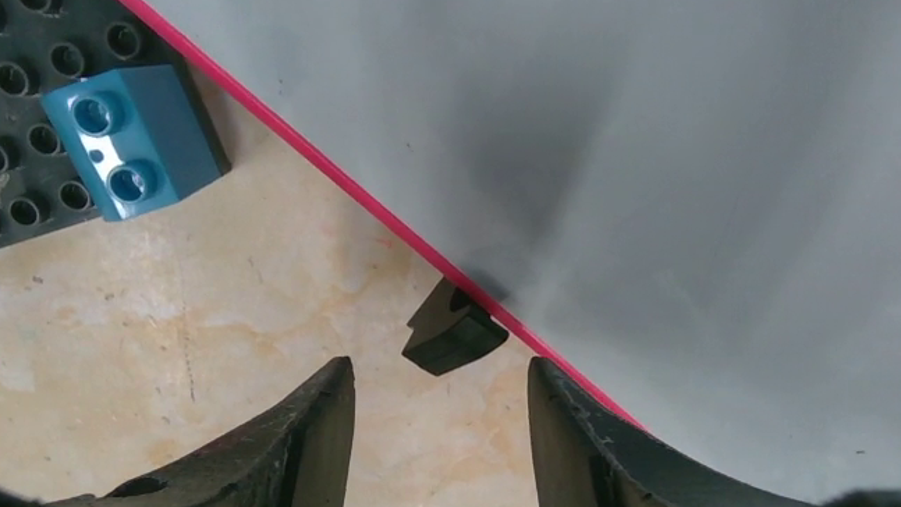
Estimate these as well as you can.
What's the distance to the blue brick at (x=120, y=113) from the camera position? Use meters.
0.134m

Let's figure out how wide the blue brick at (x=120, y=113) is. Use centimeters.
3.2cm

